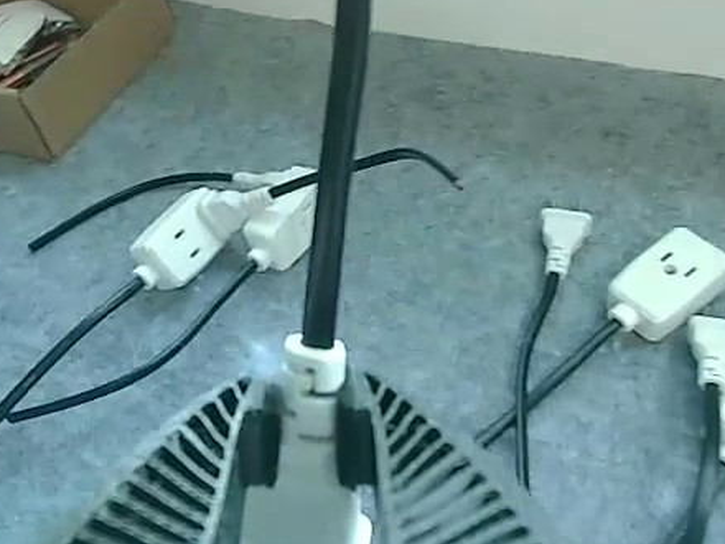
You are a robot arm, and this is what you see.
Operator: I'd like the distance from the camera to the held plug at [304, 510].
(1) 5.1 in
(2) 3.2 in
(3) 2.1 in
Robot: (1) 5.1 in
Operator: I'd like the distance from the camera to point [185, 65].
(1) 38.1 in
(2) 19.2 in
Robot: (2) 19.2 in
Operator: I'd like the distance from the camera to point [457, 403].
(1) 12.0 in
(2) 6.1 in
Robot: (1) 12.0 in
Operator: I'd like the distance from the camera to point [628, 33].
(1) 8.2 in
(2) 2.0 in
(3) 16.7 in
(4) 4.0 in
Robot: (3) 16.7 in
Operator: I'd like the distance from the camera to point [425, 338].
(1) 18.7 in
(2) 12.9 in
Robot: (2) 12.9 in
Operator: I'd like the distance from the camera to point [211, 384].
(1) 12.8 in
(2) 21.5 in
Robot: (1) 12.8 in
